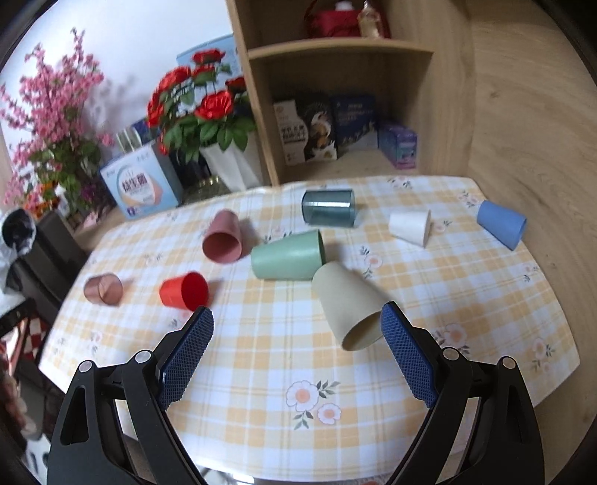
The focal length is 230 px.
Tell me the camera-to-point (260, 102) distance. 0.432 metres
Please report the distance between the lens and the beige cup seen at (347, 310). 0.236 metres
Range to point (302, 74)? 0.622 metres
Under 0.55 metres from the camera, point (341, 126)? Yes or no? no
